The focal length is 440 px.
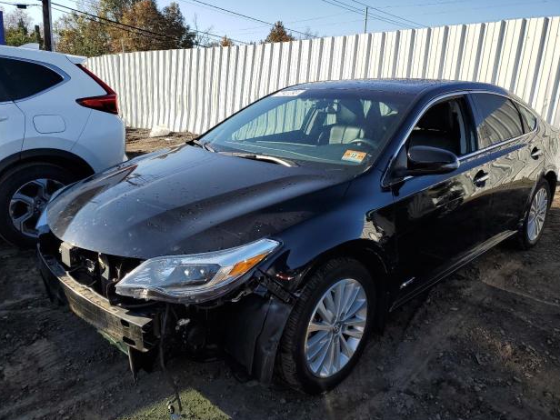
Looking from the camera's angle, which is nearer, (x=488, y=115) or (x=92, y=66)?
(x=488, y=115)

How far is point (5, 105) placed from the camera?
12.3 feet

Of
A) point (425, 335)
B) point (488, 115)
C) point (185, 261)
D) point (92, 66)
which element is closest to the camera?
point (185, 261)

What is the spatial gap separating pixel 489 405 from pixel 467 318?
0.91 m

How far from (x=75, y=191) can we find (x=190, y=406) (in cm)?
149

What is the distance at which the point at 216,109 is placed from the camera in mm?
10570

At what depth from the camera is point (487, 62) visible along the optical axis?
6852 mm

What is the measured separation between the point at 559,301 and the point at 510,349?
990 millimetres

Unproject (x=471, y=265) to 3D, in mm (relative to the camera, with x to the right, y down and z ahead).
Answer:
(1785, 522, 4046)

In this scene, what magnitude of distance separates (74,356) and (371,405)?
176 centimetres

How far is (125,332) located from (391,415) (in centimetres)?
139

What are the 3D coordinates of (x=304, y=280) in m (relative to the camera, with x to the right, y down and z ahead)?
(0.11, 0.32, 2.00)

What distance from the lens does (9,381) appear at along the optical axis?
7.87 ft

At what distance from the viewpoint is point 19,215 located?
392cm

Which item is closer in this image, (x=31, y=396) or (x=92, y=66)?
(x=31, y=396)

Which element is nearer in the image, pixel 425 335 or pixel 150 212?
pixel 150 212

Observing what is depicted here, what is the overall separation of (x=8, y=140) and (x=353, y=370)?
132 inches

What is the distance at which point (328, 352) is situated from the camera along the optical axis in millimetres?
2280

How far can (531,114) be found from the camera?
13.8ft

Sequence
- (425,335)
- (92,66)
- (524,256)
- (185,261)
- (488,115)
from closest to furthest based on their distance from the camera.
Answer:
(185,261) → (425,335) → (488,115) → (524,256) → (92,66)

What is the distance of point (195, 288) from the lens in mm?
1830

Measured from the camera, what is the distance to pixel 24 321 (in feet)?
9.71

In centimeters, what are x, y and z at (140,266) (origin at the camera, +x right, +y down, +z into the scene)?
(-61, 25, 189)
